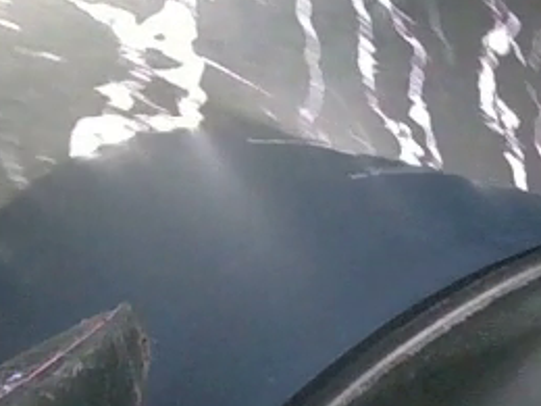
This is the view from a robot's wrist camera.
Query: how much further is point (539, 138) than point (140, 132) from the cam
(in inches)
Result: 3.1 inches more distance.
Query: Compute the depth of point (7, 107) in camera coordinates. (in inches)
Result: I'd say 14.0 inches.
Query: Which is closer to the camera if you compare point (512, 75) and point (188, 23)?
Result: The closer one is point (188, 23).
Query: Check: point (490, 107) nearer than 8 inches to camera?
Result: No
Query: How far back from the lens is point (454, 153)? (in inches)
Result: About 17.1 inches.
Query: How far is it from point (188, 23) over to point (7, 107)? (in inches)
Result: I get 3.0 inches.
